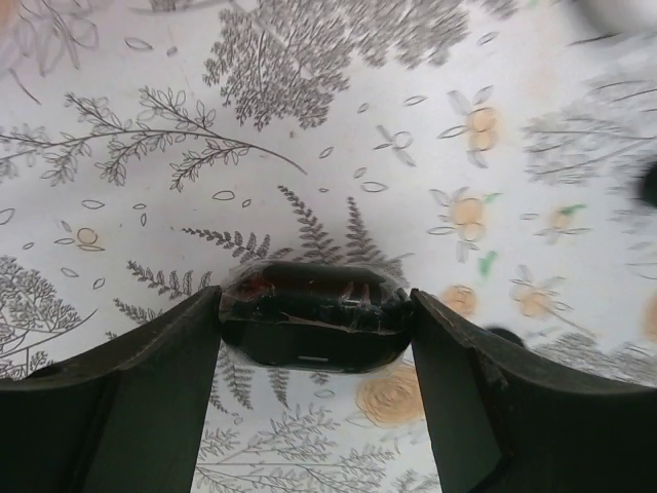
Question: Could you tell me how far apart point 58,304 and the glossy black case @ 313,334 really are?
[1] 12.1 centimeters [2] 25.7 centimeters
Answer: [1]

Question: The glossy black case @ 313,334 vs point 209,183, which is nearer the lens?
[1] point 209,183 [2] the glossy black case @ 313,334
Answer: [2]

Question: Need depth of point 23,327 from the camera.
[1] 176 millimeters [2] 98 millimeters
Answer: [1]

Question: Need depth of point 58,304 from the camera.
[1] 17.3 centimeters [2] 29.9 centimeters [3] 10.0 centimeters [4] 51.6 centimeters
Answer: [1]

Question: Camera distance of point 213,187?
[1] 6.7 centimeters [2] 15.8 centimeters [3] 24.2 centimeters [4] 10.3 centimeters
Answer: [2]

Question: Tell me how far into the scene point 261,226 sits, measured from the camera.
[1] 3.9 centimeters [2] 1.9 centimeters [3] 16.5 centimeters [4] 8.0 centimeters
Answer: [3]

